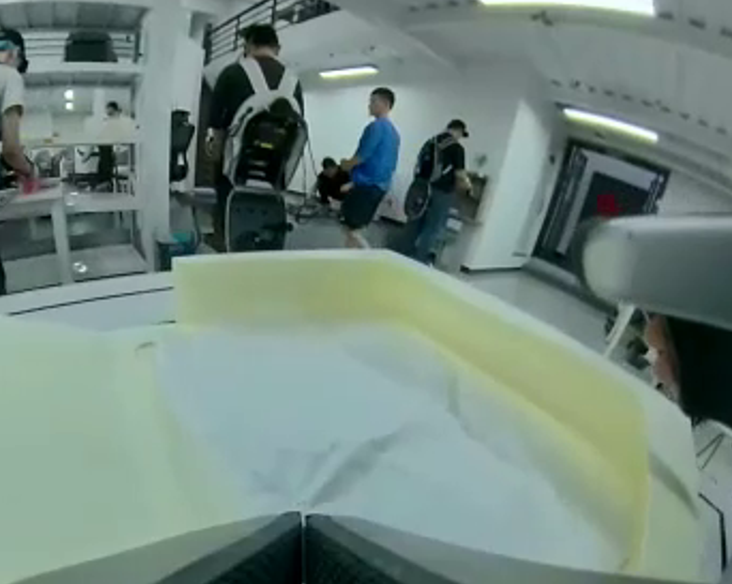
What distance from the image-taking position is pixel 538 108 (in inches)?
162.94

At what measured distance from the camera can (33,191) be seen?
1.002 meters

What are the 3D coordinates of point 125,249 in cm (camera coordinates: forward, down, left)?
(211.8, -42.1, 183.8)

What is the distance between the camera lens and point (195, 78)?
347.8 cm

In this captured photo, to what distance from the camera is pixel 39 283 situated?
1.392m

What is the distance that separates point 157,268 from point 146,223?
0.413m

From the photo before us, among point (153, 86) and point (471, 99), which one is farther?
point (471, 99)

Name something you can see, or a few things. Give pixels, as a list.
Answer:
- sheet (352, 428)

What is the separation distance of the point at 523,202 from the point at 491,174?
44.66 inches

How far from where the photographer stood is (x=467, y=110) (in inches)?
161.70

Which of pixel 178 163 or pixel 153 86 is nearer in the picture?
pixel 153 86

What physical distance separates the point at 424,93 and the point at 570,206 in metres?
3.610

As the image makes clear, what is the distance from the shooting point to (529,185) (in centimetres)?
484.2

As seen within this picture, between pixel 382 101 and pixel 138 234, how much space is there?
2213mm

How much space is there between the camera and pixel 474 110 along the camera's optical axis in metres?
4.065

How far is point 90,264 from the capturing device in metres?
1.770

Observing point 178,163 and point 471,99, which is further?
point 471,99

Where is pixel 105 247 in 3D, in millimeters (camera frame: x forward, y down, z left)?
(2063, -454, 1995)
